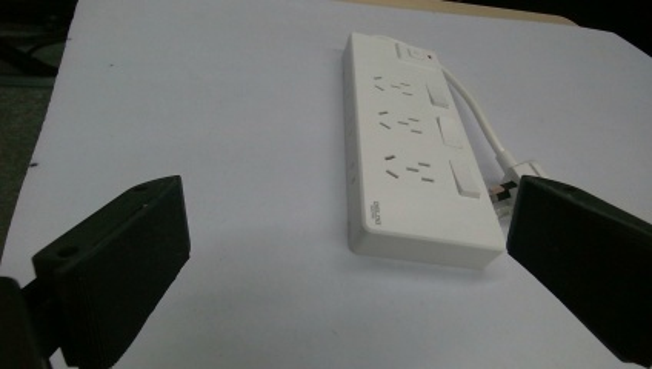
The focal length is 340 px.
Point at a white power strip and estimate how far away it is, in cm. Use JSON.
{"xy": [422, 216], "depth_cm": 18.7}
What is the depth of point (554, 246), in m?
0.081
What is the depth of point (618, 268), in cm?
6.7
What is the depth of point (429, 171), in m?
0.212
